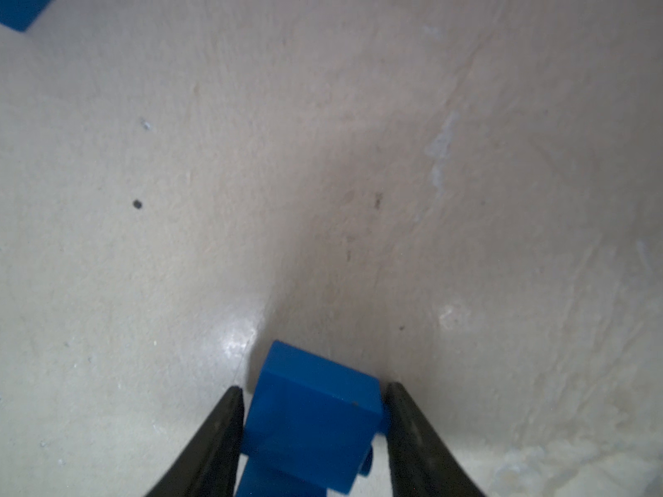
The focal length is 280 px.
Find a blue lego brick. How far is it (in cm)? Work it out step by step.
Pixel: (314, 420)
Edges: (253, 396), (370, 441)
Apparent size = √((370 − 253)² + (441 − 396)²) = 125 px
True size ≈ 3.9 cm
Depth = focal length × true size / apparent size = 280 × 3.9 / 125 = 8.7 cm
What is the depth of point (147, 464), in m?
0.12
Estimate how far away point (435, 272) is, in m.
0.09
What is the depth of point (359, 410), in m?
0.09
